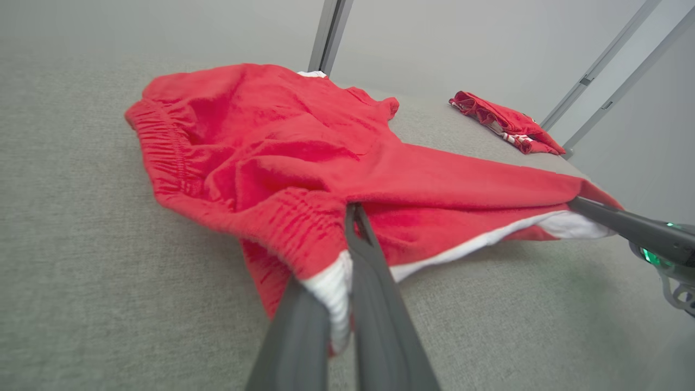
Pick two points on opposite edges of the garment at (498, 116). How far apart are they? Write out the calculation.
Physical size ≈ 21.9 cm
Endpoints: (460, 91), (556, 154)
Apparent size = sqrt((556 - 460)^2 + (154 - 91)^2) = 115 px
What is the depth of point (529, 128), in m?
0.475
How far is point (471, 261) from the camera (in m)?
0.220
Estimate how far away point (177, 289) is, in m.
0.137
